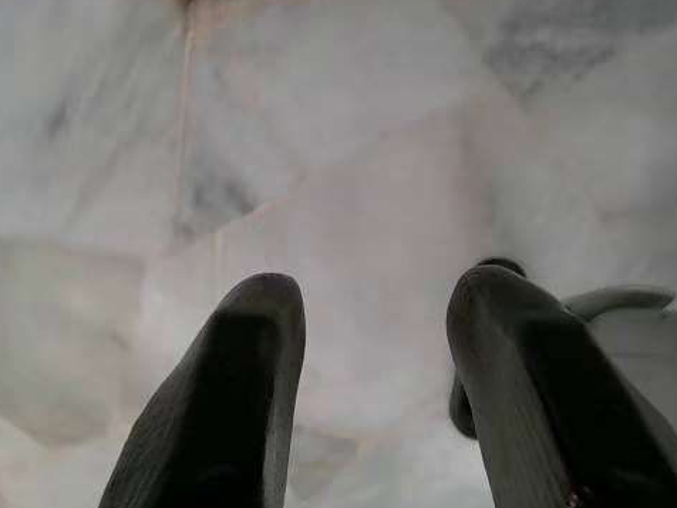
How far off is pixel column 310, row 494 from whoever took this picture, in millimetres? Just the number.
690
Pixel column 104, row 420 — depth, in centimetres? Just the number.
74.1
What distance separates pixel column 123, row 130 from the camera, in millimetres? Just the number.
723
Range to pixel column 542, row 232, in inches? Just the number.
25.7
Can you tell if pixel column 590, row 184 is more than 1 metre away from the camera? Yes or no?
no
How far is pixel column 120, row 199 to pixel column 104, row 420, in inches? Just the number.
11.2
